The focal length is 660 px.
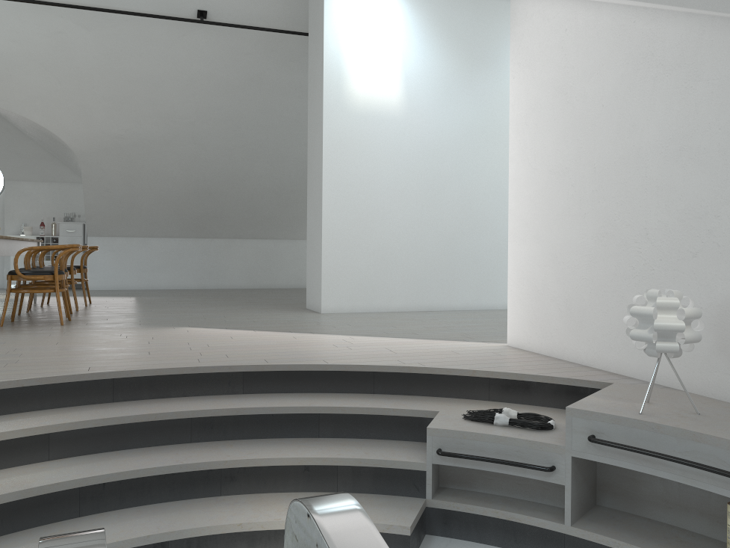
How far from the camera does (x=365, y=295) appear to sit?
7492 mm

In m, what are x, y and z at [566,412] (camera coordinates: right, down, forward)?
(0.89, 0.61, 2.93)

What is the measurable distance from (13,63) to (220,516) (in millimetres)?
7470

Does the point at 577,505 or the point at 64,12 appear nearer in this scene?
the point at 577,505

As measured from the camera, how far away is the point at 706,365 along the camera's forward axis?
10.4 ft

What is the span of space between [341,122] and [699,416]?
5.35m

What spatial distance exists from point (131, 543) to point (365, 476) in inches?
43.8

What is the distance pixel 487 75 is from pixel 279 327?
4.15 meters

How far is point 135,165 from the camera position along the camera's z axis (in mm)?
10093

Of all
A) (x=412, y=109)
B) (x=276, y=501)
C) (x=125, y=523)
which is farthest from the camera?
(x=412, y=109)

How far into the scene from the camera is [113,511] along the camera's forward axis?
3060 millimetres

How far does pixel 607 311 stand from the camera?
3.84 m

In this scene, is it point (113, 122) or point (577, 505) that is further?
point (113, 122)

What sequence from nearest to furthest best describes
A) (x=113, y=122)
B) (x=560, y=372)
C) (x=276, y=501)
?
(x=276, y=501)
(x=560, y=372)
(x=113, y=122)

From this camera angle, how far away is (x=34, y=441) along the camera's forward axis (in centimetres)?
319

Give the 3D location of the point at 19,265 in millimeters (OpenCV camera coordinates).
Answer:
(-5792, -139, 11120)

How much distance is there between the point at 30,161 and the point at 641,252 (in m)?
10.7

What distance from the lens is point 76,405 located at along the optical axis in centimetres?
362

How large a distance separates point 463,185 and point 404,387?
4.36 metres

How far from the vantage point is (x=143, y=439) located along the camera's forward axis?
346cm

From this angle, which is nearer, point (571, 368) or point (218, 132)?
point (571, 368)

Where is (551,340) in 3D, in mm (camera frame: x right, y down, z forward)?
(1224, 437, 4366)

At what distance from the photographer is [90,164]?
990 cm
